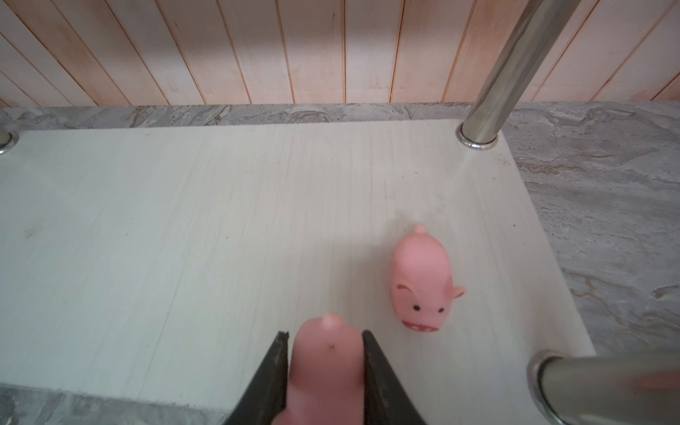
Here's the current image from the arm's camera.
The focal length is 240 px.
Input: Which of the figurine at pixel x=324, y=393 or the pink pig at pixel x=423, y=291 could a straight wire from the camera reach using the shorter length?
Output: the figurine
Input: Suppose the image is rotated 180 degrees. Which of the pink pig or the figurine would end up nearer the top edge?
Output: the figurine
